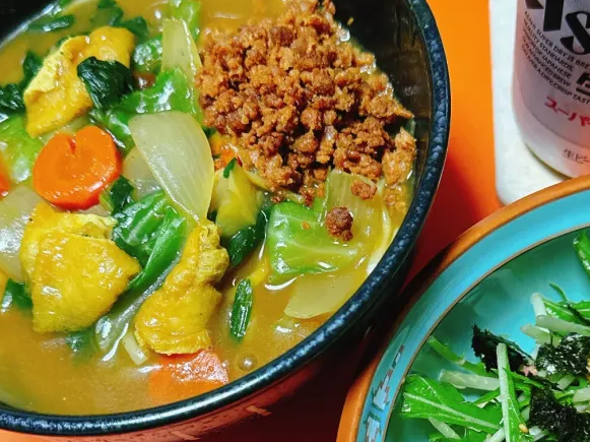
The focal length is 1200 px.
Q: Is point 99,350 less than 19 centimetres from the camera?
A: No
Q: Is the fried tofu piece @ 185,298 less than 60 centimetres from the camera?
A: Yes
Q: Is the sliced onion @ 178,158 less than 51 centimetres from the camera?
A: Yes
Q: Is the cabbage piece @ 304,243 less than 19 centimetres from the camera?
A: No
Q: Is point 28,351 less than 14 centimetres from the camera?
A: No
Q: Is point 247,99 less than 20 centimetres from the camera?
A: No
